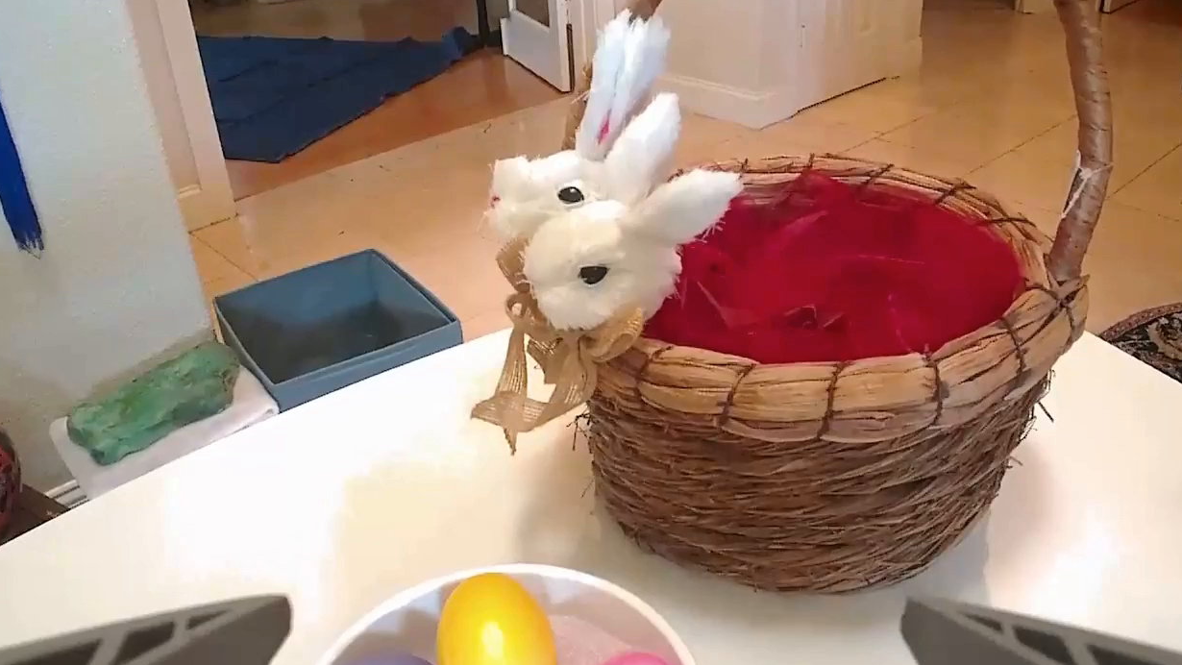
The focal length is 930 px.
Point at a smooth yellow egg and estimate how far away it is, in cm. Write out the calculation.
Location: (496, 633)
Opposite edges: (437, 651), (555, 651)
Apparent size = 555 - 437 = 118 px
Physical size: about 3.9 cm
Distance = focal length * physical size / apparent size = 930 * 3.9 / 118 = 30.7 cm
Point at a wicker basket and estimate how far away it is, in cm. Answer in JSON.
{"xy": [829, 475], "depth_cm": 34.8}
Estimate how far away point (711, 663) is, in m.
0.375
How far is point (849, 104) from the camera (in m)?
3.452
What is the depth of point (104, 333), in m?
1.473
